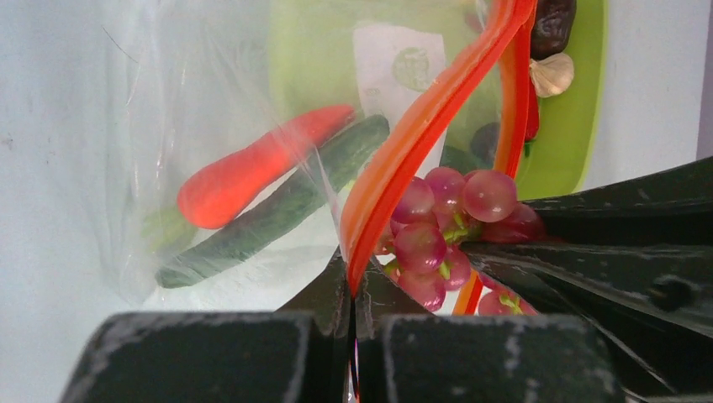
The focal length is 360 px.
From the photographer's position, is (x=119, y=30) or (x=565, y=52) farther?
(x=565, y=52)

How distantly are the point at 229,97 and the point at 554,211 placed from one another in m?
0.277

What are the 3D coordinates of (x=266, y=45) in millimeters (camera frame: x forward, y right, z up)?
(322, -83, 140)

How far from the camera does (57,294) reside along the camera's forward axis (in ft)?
0.900

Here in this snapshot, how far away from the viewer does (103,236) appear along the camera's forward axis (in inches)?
11.18

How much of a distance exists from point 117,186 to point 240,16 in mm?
176

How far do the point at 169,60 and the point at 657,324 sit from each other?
0.344 m

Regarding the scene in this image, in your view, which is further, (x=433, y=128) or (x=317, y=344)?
(x=433, y=128)

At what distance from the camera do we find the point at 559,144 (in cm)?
42.2

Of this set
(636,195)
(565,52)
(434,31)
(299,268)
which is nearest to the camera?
(636,195)

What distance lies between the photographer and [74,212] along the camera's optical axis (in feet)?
0.902

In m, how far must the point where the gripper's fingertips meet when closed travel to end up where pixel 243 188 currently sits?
0.157

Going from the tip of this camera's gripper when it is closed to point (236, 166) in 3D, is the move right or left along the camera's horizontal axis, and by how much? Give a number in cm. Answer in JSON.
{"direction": "left", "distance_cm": 9.2}

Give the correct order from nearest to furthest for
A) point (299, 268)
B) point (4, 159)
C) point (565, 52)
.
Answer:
point (4, 159) < point (299, 268) < point (565, 52)

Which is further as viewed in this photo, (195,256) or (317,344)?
(195,256)

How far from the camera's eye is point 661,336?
110mm

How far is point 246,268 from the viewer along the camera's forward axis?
33.2cm

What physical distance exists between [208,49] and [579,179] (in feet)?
1.289

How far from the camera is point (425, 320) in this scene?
34 mm

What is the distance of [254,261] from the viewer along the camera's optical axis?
0.333 metres

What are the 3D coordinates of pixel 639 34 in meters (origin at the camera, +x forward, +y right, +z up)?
(0.546, 0.428, 0.255)

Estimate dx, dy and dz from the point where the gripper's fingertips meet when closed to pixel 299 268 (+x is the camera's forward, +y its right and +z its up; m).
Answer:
(0.203, -0.056, -0.045)

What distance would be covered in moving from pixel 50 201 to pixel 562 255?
0.334m

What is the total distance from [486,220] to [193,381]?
116mm

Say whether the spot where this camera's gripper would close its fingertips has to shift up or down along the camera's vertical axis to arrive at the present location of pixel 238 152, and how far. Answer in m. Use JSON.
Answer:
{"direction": "up", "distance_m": 0.059}

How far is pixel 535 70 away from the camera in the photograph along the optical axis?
16.13 inches

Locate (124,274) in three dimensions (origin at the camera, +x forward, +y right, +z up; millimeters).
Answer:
(292, -191, -59)
